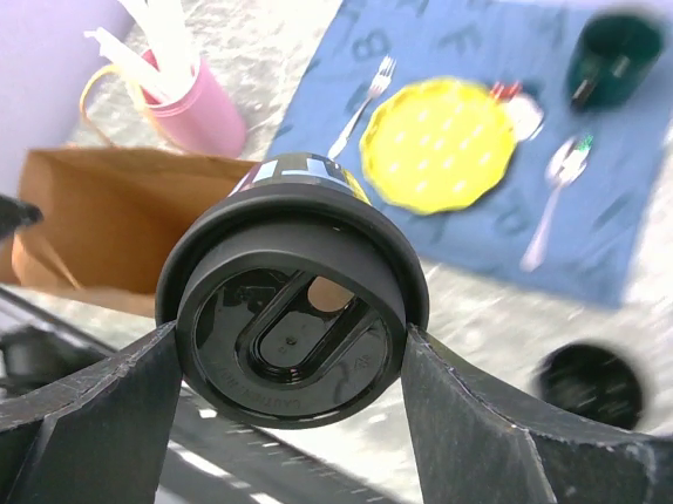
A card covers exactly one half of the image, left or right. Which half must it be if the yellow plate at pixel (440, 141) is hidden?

right

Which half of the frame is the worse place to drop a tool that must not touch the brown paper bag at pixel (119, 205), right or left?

left

